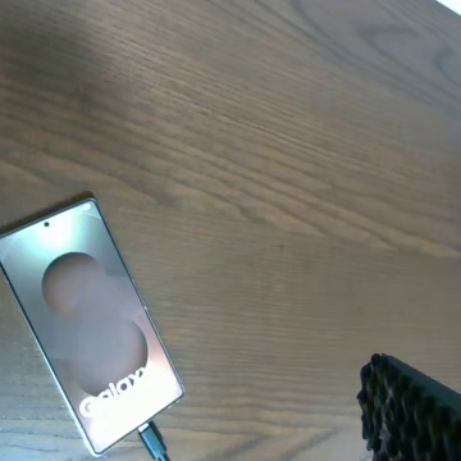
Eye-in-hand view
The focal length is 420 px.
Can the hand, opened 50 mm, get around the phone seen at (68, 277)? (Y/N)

N

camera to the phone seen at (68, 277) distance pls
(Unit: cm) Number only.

28.6

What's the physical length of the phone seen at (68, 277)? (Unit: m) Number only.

0.163

